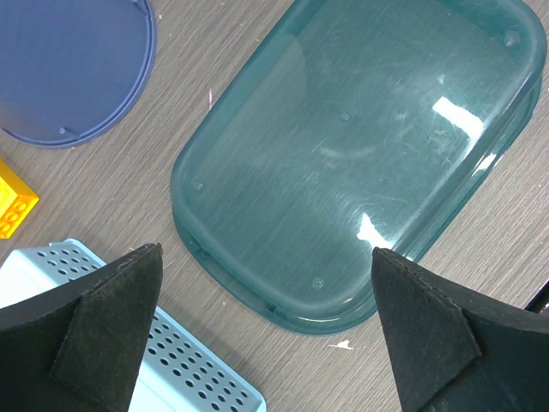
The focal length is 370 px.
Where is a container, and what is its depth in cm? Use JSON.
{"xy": [366, 119], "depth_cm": 28.2}
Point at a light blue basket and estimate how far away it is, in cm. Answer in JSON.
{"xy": [190, 382], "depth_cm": 32.5}
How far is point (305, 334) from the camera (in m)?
0.366
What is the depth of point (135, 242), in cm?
41.1
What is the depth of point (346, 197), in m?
0.282
